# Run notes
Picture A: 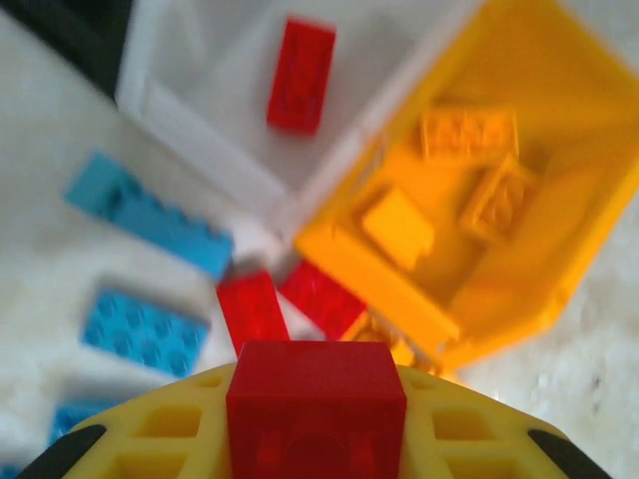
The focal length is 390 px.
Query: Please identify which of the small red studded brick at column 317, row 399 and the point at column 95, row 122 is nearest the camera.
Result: the small red studded brick at column 317, row 399
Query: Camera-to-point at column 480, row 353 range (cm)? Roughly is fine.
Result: about 21 centimeters
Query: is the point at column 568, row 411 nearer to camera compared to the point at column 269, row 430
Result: no
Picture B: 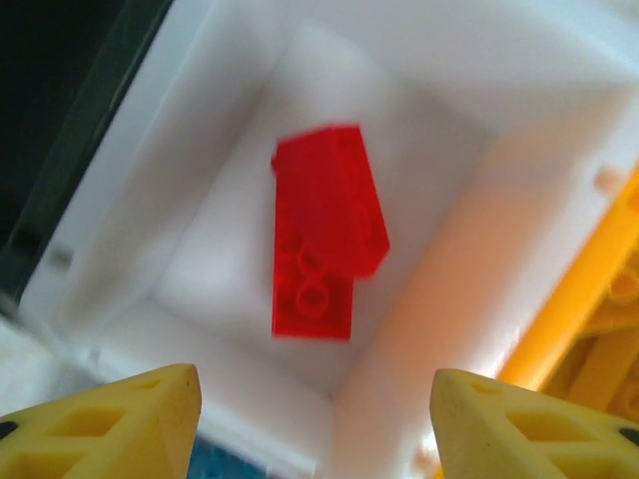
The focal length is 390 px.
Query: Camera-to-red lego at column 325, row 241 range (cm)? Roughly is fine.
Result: about 15 centimeters
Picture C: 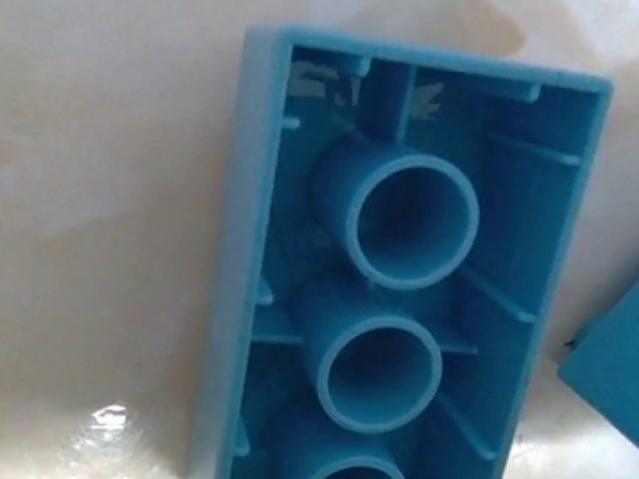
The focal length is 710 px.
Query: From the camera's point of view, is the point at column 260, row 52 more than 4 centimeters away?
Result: yes
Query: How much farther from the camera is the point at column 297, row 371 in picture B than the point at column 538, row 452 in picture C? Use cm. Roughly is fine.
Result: 8 centimeters
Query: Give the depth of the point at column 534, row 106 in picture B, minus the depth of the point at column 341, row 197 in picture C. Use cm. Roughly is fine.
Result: 6 centimeters
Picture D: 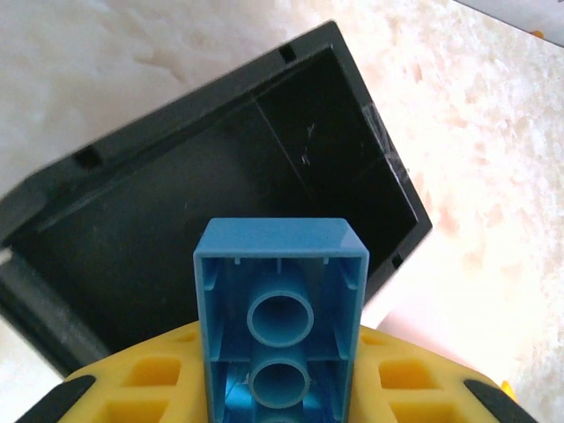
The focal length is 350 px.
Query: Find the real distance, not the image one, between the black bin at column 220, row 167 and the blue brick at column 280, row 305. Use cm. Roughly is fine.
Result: about 14 centimeters
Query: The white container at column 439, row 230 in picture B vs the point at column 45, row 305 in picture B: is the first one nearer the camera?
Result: no
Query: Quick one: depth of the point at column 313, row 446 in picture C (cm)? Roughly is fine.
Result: about 8 centimeters
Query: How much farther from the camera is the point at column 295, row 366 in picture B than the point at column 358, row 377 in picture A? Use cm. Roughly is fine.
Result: 12 centimeters
